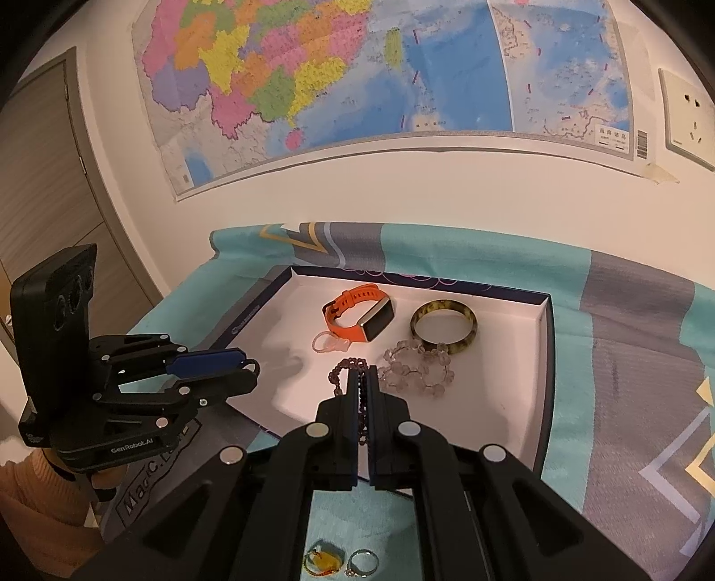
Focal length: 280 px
Give me the range from the camera to point (380, 430). Report lengths in m. Reply in plain English. Maybe 0.080 m.
Where along the depth axis is point (446, 321), counting from the camera in m? Reply in plain English. It's about 0.248 m away.
When you look at this photo, can you tell me which of the two, point (346, 176) or point (531, 175), is positioned farther away from the camera that took it? Reply in plain English. Point (346, 176) is further.
